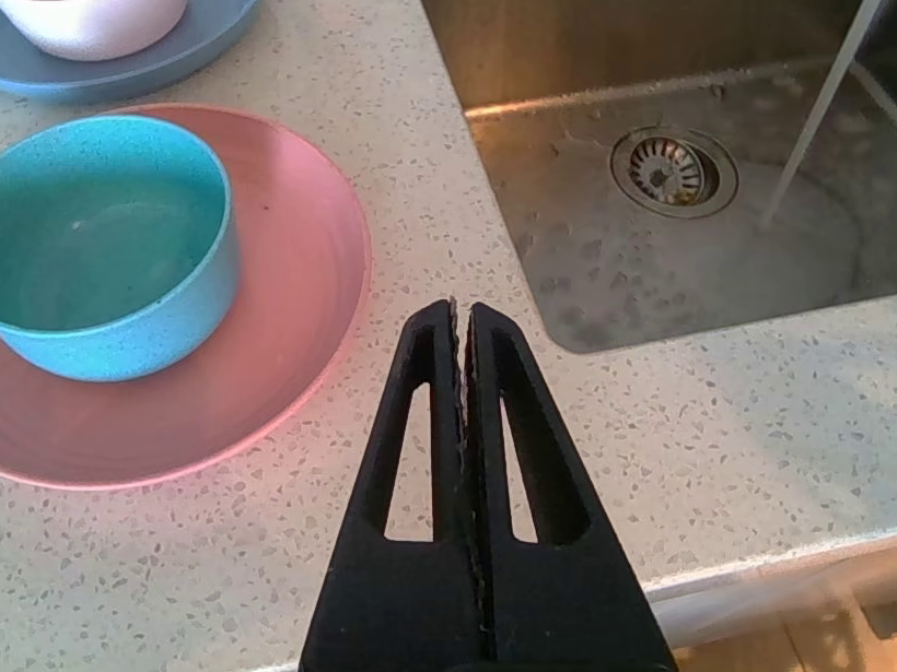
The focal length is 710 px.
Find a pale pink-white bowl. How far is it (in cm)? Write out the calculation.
Location: (92, 7)
Endpoints: (0, 8), (185, 8)
Size in pixels = 185 − 0 = 185 px
True size ≈ 9.7 cm
Depth = focal length × true size ÷ size in pixels = 710 × 9.7 ÷ 185 = 37.2 cm
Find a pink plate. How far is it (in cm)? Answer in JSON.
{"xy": [58, 433], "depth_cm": 29.5}
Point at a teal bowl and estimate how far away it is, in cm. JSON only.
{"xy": [88, 236], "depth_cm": 33.2}
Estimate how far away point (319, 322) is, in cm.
31.5
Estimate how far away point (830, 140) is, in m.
0.697
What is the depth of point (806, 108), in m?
0.719
